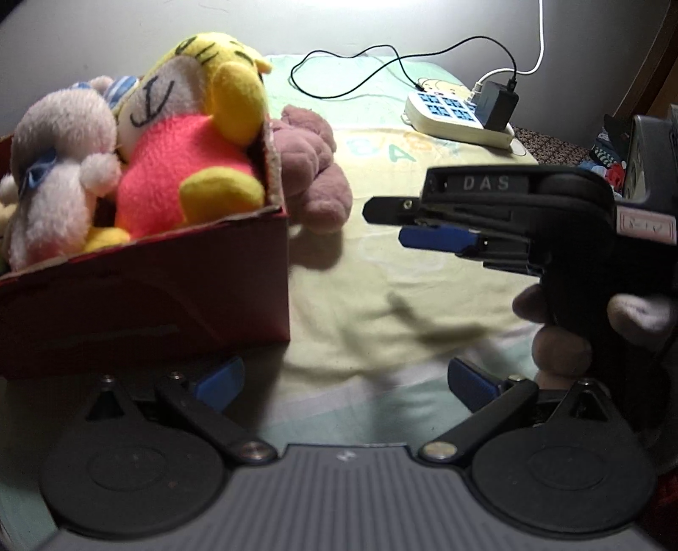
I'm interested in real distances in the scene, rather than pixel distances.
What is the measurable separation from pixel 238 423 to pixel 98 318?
111mm

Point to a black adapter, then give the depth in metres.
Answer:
[498,106], 0.349 metres

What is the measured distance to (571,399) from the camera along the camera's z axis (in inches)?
2.85

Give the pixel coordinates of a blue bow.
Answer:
(37, 171)

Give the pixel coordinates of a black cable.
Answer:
(324, 97)

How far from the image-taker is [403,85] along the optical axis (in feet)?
1.61

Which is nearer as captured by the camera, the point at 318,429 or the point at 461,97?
the point at 318,429

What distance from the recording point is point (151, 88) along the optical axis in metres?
0.13

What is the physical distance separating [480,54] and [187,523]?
895mm

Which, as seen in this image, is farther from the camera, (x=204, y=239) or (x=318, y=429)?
(x=318, y=429)

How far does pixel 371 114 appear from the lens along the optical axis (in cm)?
40.9

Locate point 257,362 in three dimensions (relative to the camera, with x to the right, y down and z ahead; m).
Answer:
(-0.064, 0.056, 0.208)

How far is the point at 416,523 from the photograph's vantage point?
4.0 centimetres

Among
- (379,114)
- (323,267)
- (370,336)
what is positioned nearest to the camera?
(370,336)

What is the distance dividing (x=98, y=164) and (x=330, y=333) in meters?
0.19

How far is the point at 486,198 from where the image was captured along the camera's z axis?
12.0 cm

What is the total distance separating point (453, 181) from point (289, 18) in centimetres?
57.5

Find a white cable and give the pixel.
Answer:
[540,38]

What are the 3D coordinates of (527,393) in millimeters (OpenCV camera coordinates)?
(52, 33, 79)

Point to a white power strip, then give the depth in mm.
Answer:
(458, 118), 383 mm

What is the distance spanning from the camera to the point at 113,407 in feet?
0.24

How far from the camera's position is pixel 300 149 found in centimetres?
20.9
